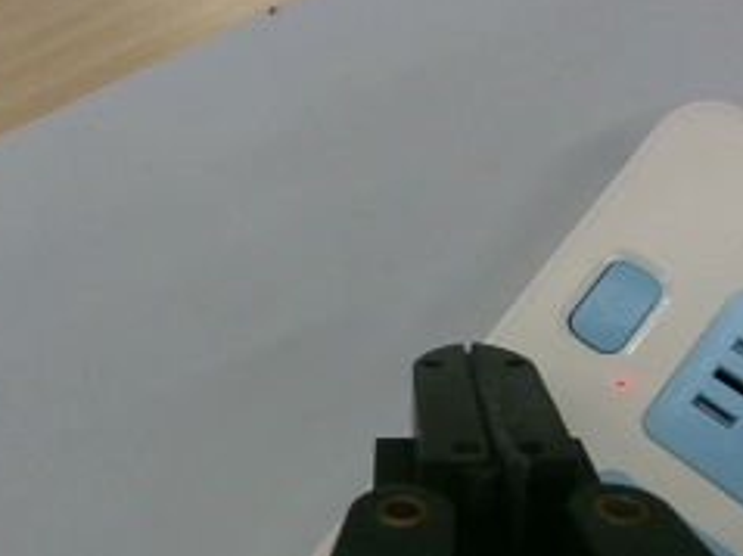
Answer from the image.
### Please, the length of the blue rocker switch in inches?
0.7 inches

### Any idea how wide the blue rocker switch is in inches?
0.4 inches

### From this vantage point, how far off is the blue rocker switch in inches?
5.0 inches

### Measure the straight-line distance from the blue rocker switch at (613, 305) to the small red indicator light at (620, 383). Use inches.
0.6 inches

